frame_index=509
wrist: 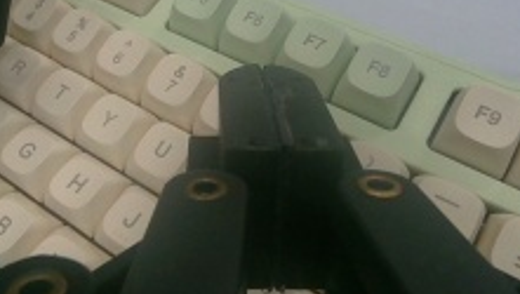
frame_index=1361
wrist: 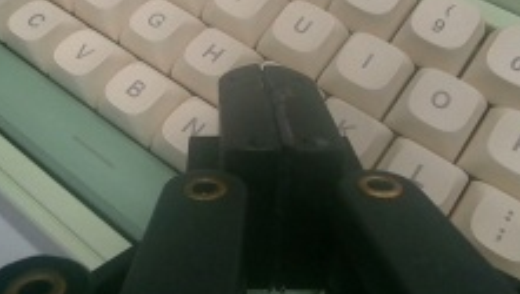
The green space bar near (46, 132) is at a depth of 12.1 centimeters.
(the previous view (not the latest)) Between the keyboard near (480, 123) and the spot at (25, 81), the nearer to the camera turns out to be the keyboard near (480, 123).
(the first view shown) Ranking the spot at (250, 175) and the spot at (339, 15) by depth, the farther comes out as the spot at (339, 15).
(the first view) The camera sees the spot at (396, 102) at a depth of 13.3 centimeters.
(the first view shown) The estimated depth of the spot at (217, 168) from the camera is 8.9 centimeters.
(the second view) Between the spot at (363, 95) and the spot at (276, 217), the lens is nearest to the spot at (276, 217).
